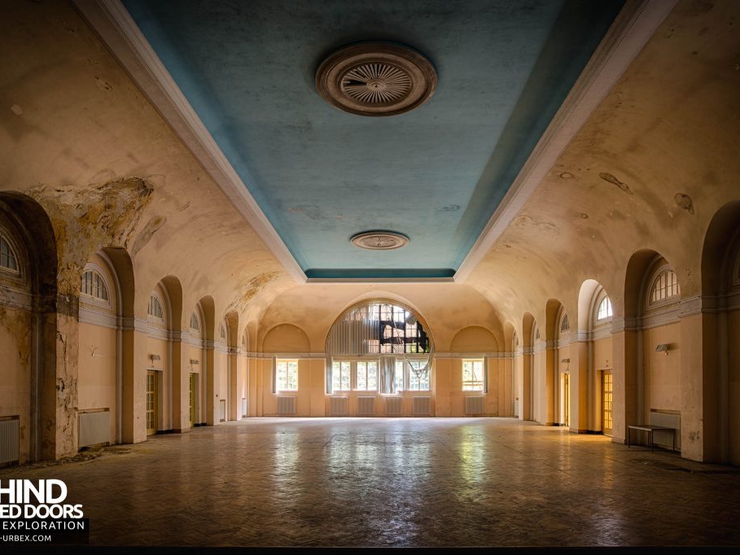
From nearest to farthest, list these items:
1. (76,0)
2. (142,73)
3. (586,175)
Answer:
(76,0) → (142,73) → (586,175)

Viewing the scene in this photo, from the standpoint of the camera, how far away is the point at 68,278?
14.9 meters

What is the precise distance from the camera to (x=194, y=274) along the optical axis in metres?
22.9

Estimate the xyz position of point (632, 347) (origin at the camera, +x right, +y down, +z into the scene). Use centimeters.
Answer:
(716, 190, 1877)

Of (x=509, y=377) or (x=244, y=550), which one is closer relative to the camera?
(x=244, y=550)

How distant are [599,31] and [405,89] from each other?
3.18 m

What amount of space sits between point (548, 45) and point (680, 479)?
769 cm

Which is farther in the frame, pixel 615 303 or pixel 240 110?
pixel 615 303

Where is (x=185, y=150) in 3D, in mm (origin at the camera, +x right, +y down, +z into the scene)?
(-3777, -2587, 13926)

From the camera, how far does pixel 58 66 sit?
32.3 ft

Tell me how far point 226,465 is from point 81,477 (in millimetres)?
2862

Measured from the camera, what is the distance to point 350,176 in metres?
16.8

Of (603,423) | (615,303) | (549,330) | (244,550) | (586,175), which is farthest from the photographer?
(549,330)

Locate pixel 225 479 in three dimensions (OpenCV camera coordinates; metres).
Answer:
(-2.47, 3.46, 11.67)

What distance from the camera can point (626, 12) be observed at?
29.2ft

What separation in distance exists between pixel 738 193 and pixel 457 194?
7511 millimetres

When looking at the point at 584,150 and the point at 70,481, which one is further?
the point at 584,150

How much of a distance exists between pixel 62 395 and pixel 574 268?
49.6ft

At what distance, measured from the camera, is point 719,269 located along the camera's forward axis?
14420 millimetres

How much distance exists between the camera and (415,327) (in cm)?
3725

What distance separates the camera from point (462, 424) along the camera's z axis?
2867cm

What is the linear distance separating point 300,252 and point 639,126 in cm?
1612

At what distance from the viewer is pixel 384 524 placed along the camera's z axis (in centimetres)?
807
